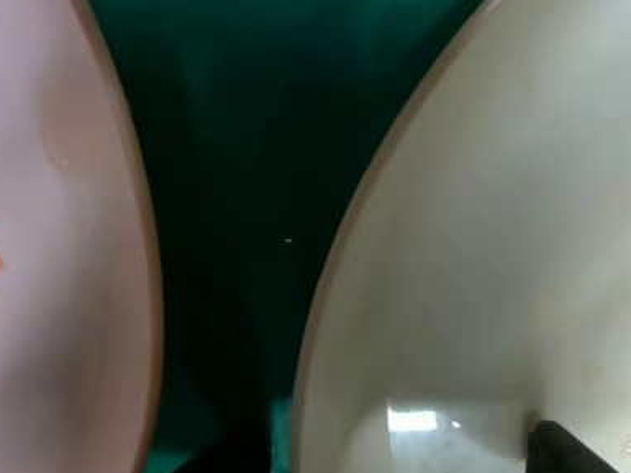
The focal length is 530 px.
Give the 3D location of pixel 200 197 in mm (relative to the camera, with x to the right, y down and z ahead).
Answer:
(-17, -6, 87)

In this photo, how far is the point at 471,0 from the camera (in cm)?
7.7

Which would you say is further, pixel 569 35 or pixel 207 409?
pixel 207 409

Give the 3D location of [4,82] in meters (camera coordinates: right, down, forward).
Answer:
(-0.042, -0.021, 0.081)

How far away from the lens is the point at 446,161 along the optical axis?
8.0cm

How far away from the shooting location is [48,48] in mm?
80

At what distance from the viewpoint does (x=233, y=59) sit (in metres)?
0.081

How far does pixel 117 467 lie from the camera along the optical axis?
95 mm

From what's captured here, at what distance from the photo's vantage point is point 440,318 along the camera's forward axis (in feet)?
0.288

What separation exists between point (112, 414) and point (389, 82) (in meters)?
0.070

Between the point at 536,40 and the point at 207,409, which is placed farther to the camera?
the point at 207,409

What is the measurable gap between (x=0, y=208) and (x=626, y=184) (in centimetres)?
9.7

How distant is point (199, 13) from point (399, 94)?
3.0 centimetres

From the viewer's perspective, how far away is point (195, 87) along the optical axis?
0.082 m

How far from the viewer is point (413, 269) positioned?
0.280 ft

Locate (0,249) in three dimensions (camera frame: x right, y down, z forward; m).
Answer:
(-0.046, 0.002, 0.088)

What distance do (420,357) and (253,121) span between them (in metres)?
0.047

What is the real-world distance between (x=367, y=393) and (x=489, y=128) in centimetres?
4.9

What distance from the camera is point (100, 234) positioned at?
0.282 feet

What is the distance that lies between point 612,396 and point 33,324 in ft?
0.325
